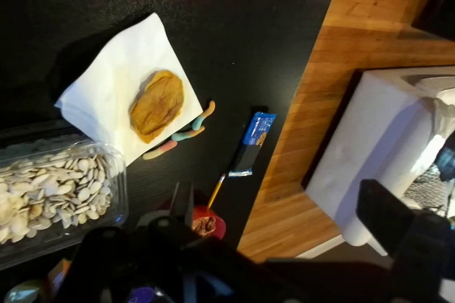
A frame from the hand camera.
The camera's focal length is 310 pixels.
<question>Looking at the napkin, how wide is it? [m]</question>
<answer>0.146 m</answer>
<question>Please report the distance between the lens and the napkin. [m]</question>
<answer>0.357 m</answer>
